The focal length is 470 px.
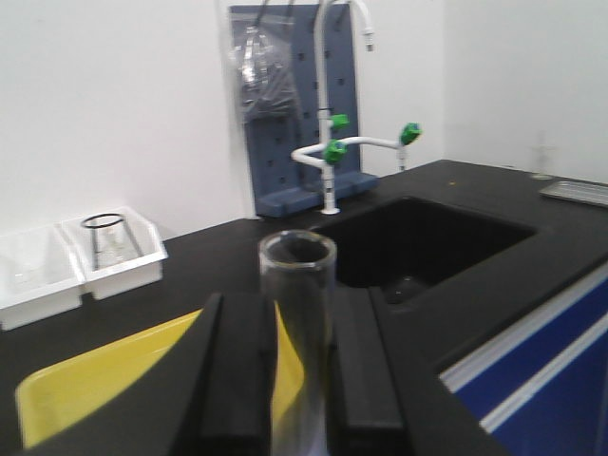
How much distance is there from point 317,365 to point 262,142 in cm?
117.3

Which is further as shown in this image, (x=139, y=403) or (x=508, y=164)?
(x=508, y=164)

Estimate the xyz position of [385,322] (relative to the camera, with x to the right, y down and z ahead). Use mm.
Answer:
(20, 24, 101)

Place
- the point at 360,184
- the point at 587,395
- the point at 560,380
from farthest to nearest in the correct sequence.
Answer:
the point at 360,184 → the point at 587,395 → the point at 560,380

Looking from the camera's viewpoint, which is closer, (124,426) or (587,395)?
(124,426)

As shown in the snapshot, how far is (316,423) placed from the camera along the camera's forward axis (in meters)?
0.12

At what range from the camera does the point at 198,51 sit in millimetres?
1133

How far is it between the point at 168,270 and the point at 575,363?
35.67 inches

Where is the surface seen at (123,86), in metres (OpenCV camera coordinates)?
(-0.379, -0.273, 1.050)

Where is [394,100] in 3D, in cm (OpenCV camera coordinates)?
(33.4, -35.9, 155.0)

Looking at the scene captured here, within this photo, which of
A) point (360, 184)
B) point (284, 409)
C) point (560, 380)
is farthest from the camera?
point (360, 184)

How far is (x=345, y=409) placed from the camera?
77 mm

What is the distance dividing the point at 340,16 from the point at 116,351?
3.408ft

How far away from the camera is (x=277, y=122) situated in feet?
4.17

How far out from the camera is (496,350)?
808 millimetres

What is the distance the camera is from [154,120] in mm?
1105

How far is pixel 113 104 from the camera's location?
1046mm

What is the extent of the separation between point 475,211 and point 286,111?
21.69 inches

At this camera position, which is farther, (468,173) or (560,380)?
(468,173)

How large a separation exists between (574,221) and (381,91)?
0.68 m

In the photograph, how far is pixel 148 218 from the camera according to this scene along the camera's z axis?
1.15 m

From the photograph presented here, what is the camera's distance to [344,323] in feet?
0.33

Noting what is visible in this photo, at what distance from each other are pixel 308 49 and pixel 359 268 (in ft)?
2.02
